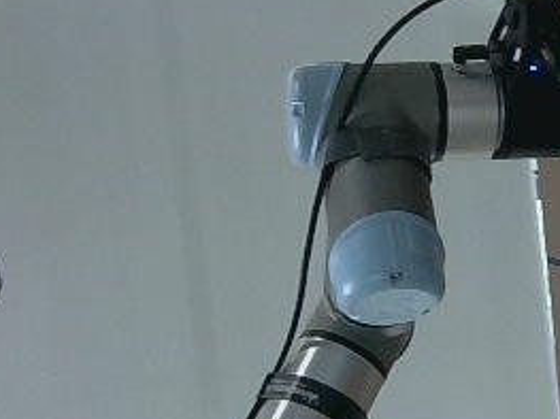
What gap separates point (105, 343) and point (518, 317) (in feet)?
2.188

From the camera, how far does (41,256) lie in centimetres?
157.7

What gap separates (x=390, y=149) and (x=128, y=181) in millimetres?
978

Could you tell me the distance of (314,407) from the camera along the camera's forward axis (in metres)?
0.685

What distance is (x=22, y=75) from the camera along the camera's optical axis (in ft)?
5.149

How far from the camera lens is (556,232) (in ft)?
4.367

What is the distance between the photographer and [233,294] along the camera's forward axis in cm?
160.1

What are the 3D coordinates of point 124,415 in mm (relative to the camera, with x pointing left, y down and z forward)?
(240, 323, 1590)

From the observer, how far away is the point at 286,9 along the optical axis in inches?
63.13

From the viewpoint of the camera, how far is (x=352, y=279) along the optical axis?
2.026 ft

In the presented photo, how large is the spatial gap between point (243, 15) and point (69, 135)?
1.079 feet

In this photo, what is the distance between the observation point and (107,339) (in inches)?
62.45

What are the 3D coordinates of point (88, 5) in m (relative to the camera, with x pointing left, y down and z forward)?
(0.292, -0.315, 1.576)

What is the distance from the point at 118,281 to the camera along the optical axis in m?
1.587

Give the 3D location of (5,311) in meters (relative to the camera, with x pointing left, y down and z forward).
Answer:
(0.415, 0.156, 1.574)
